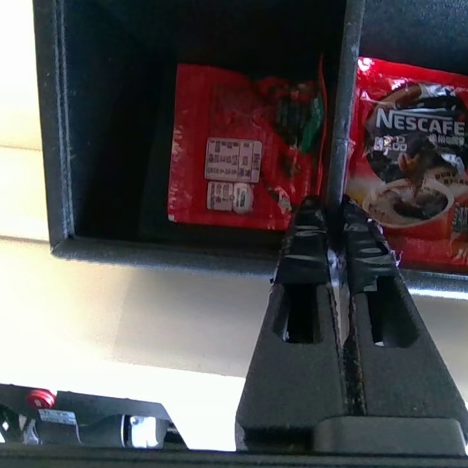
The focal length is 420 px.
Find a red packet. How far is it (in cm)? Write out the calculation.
Pixel: (237, 149)
Endpoints: (240, 227), (252, 80)
Apparent span = √((252 − 240)² + (227 − 80)²) = 147 px
Physical span ≈ 5.8 cm
Depth = focal length × physical span / apparent span = 420 × 5.8 / 147 = 16.6 cm
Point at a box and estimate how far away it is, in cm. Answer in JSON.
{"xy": [62, 130], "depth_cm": 11.9}
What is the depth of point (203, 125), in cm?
16.6
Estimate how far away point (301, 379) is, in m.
0.07
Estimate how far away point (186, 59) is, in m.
0.16
